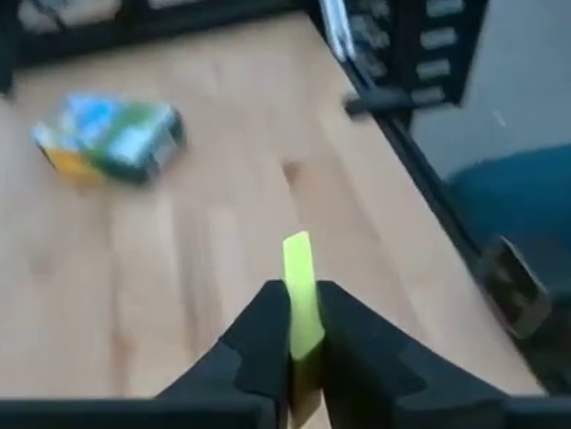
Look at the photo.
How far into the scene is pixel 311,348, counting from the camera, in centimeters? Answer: It's about 8.9 cm away.
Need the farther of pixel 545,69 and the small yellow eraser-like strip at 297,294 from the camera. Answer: The farther one is pixel 545,69.
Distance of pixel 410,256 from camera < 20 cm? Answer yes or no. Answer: no
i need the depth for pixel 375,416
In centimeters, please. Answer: It's 6.5 cm away.
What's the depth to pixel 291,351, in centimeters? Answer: Approximately 8.7 cm.
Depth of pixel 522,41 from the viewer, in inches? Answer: Around 81.7 in.
